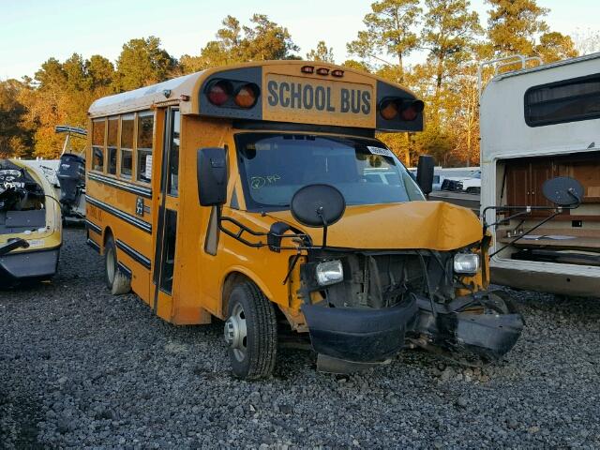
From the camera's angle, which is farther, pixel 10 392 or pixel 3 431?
pixel 10 392

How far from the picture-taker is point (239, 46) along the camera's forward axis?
145ft

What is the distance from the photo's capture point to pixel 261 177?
479cm

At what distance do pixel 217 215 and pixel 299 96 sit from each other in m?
1.31

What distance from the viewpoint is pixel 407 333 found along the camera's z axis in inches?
157

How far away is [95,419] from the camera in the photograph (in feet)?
12.9

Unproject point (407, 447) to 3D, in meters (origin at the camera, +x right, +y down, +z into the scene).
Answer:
(0.64, 1.33, 3.57)

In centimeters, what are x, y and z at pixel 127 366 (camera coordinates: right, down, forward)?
(-143, 117, 496)

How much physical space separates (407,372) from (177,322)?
6.66 ft

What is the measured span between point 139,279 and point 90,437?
270 centimetres

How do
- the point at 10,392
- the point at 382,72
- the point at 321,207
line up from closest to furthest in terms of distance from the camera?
1. the point at 321,207
2. the point at 10,392
3. the point at 382,72

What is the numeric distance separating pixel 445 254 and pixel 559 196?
3.99ft

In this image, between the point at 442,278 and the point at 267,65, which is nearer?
the point at 442,278

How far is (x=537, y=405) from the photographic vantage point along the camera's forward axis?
13.6 feet

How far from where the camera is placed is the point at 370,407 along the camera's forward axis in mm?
4117

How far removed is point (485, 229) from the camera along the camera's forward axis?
4.64 meters

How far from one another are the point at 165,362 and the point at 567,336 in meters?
3.86

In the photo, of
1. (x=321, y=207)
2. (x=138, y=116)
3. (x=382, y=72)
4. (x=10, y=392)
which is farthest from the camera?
(x=382, y=72)

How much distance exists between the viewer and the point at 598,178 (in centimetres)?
670

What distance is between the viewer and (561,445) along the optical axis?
359 centimetres

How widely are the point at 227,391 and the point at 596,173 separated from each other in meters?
4.86

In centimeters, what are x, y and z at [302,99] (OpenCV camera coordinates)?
(2, -108, 515)
